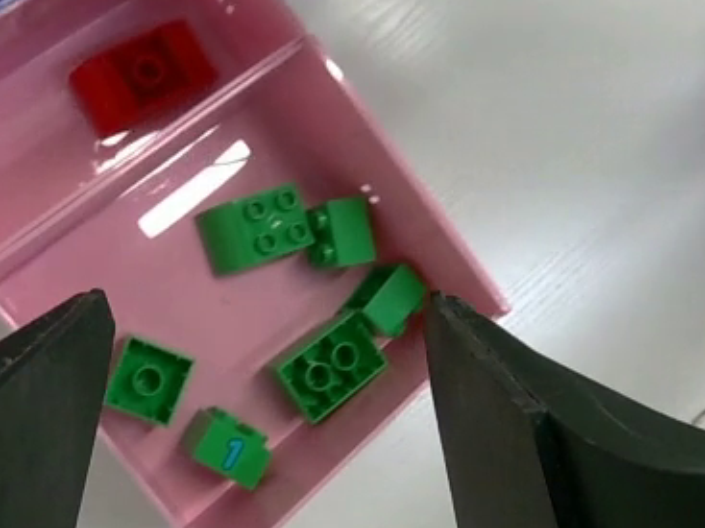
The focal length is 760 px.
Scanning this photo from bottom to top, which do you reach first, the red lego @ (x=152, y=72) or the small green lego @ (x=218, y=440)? the small green lego
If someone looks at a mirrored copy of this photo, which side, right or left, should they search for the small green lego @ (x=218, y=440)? right
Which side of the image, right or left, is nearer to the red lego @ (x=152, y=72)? left
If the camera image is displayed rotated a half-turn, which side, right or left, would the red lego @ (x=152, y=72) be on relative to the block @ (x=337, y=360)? right
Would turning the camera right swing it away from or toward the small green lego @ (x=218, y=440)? away from
